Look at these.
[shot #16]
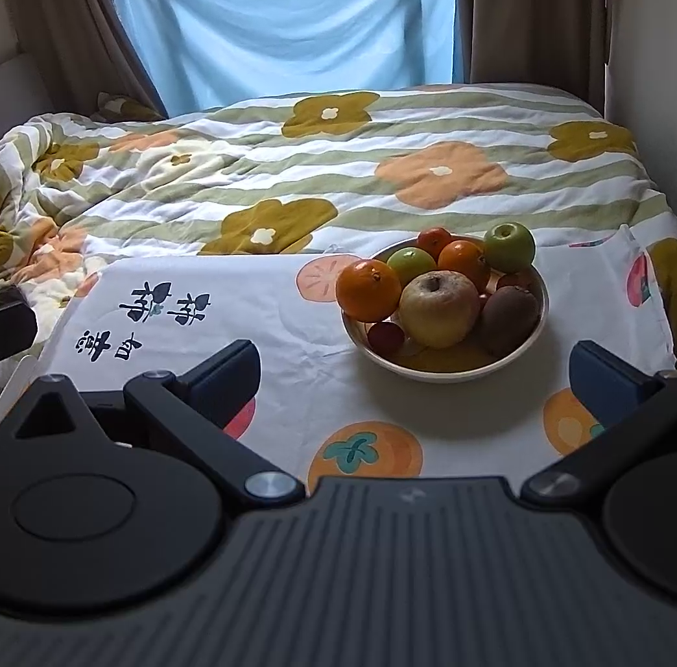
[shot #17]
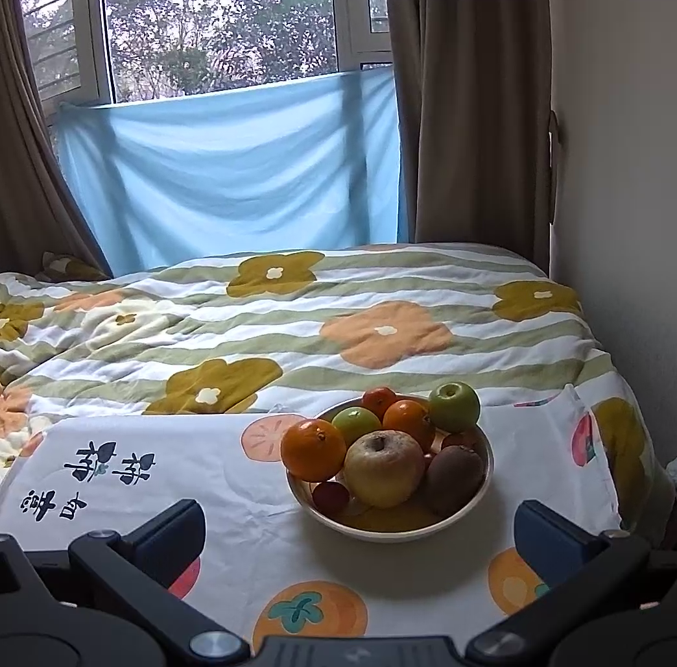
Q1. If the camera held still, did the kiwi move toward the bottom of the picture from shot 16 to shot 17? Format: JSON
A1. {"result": "yes"}

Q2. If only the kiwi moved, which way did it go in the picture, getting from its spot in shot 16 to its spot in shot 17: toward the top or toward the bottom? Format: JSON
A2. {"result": "toward the bottom"}

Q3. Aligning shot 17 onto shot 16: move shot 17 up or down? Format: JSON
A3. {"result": "up"}

